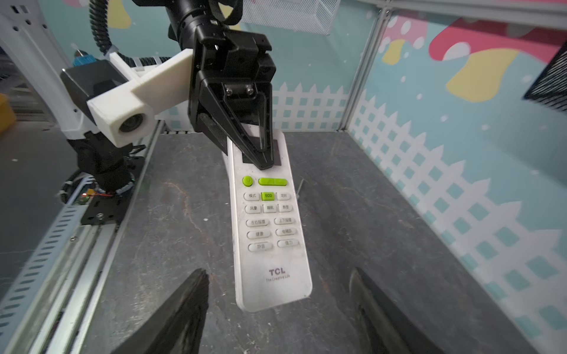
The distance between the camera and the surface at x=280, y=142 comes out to 19.4 cm.
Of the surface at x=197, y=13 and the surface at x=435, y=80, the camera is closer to the surface at x=197, y=13.
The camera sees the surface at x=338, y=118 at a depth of 88.4 cm.
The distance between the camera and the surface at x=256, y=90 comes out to 18.3 cm.
